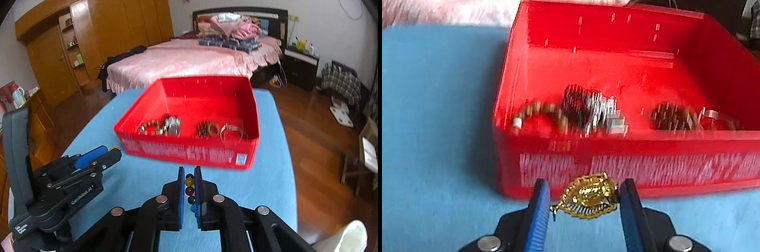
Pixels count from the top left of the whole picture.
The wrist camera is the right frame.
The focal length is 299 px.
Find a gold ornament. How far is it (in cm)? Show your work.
Location: (587, 197)
Endpoints: (580, 176), (587, 219)
Span in the image = √((587 - 580)² + (219 - 176)²) = 44 px
Actual span ≈ 1.8 cm
Depth = focal length · actual span / span in the image = 299 · 1.8 / 44 = 12.2 cm
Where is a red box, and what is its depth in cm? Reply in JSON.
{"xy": [631, 167], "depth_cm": 18.5}
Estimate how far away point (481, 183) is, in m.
0.205
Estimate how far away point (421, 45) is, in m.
0.350
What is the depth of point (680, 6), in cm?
185.6
